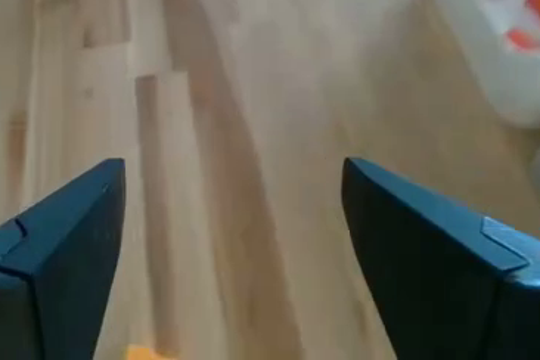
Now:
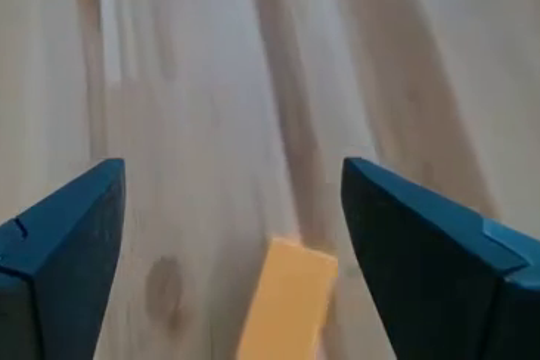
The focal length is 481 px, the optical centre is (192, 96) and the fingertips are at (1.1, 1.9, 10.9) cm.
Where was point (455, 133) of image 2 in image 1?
[274, 270]
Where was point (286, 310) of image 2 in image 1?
out of view
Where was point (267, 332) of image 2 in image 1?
out of view
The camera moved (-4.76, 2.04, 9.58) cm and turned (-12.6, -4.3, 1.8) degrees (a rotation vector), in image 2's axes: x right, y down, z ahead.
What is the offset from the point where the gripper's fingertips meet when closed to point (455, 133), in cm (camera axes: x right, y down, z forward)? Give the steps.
Match in image 1: (274, 270)
Lens distortion: small
Without the rotation = (274, 270) rotated by (12.6, 4.3, -1.8) degrees = (310, 156)
Shift in x = 310 − 455 = -145 px
Pixels from centre = 310 − 192 = 118 px
Depth = (focal length × move right − pixels from centre × move ahead) / shift = (481 × (-4.76) − 118 × 9.58) / (-145) = (-2289.56 − 1130.44) / (-145) = -3420 / (-145) = 23.6 cm
Right of the camera = (x − centre x) × depth / focal length = (455 − 192) × 23.6 / 481 = 12.9 cm
Down from the camera = (y − centre y) × depth / focal length = (133 − 96) × 23.6 / 481 = 1.8 cm
Offset = (right, down, depth) − fingertips = (12.9, 1.8, 23.6) − (1.1, 1.9, 10.9) = (11.8, -0.1, 12.7) cm
Between the fingers? no
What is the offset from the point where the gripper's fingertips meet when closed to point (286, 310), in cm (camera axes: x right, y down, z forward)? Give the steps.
Match in image 1: out of view, so can't triangulate
Estimated depth ≈ 19.8 cm
Right of the camera = (x − centre x) × depth / focal length = (286 − 192) × 19.8 / 481 = 3.9 cm
Down from the camera = (y − centre y) × depth / focal length = (310 − 96) × 19.8 / 481 = 8.8 cm
Offset = (right, down, depth) − fingertips = (3.9, 8.8, 19.8) − (1.1, 1.9, 10.9) = (2.8, 6.9, 8.9) cm
Between the fingers? no
